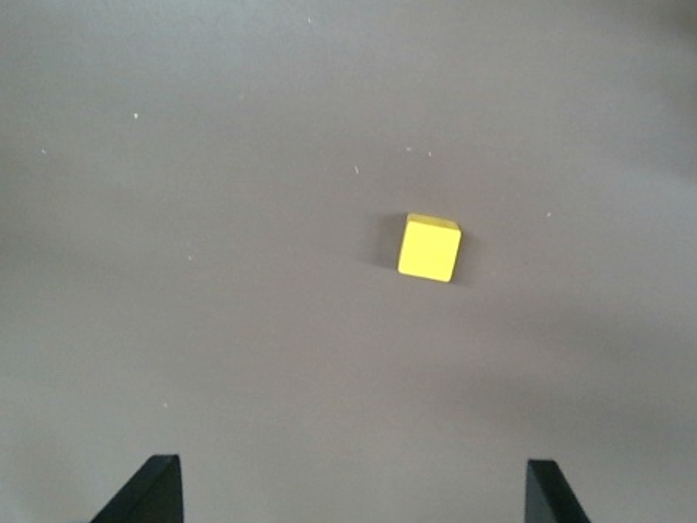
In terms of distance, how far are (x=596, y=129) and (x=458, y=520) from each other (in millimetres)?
451

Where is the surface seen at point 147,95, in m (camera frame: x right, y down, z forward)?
(-0.193, -0.160, 0.580)

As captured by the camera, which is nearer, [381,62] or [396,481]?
[381,62]

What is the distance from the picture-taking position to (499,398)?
2.016 ft

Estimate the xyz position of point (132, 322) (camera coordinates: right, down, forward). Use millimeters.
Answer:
(-228, 65, 641)

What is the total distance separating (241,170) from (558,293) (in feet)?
1.121

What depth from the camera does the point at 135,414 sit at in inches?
26.30

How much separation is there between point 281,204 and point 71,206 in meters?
0.216

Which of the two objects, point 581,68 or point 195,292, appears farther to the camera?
point 195,292

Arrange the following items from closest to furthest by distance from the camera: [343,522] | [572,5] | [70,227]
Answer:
[572,5]
[70,227]
[343,522]

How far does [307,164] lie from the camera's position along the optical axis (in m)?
0.578

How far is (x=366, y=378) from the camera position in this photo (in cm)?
62.7

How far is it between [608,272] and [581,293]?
34 mm

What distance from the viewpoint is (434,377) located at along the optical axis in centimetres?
61.7

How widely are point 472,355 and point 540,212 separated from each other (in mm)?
165

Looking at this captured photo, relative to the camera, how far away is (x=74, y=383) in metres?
0.666

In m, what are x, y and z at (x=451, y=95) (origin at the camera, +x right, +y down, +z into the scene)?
(0.098, -0.157, 0.547)

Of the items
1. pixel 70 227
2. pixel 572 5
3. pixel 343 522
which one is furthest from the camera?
pixel 343 522

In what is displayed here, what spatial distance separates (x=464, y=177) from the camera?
564 mm

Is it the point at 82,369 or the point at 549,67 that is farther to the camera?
the point at 82,369

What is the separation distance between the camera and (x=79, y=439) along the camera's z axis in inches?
26.91

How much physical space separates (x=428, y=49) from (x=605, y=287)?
0.293 meters

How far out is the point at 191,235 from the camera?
610 mm
